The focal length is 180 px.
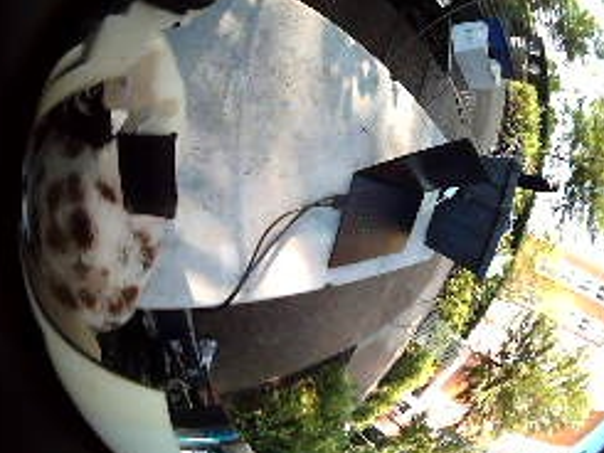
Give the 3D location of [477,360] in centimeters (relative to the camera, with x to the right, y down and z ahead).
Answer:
(410.6, 372.0, 266.0)

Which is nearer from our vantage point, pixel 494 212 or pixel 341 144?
pixel 341 144

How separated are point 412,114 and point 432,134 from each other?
0.488 feet

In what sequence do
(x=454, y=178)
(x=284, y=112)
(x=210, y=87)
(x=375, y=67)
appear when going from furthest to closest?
1. (x=454, y=178)
2. (x=375, y=67)
3. (x=284, y=112)
4. (x=210, y=87)

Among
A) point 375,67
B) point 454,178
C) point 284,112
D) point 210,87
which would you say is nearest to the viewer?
point 210,87

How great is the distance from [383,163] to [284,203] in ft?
0.638

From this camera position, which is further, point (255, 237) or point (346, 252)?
point (346, 252)

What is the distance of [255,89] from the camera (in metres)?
0.239

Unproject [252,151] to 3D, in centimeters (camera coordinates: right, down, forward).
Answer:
(-8.1, -11.3, 27.9)

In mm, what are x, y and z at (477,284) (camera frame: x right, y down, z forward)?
(3647, 1389, 2738)

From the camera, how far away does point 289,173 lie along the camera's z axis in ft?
1.051

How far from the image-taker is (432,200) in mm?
617

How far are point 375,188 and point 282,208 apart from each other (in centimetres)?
23.1

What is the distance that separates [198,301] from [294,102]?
40.2cm

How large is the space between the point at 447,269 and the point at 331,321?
3043 millimetres

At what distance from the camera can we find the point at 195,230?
29.0 centimetres

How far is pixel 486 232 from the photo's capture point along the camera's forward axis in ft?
1.383

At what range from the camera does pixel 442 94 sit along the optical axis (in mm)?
1006

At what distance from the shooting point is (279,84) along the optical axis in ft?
0.818

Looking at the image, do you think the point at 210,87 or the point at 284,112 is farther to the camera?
the point at 284,112

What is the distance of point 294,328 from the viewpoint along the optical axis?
128.9 centimetres

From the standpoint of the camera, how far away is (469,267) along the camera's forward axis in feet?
1.584

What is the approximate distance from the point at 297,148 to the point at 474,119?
8.457 ft
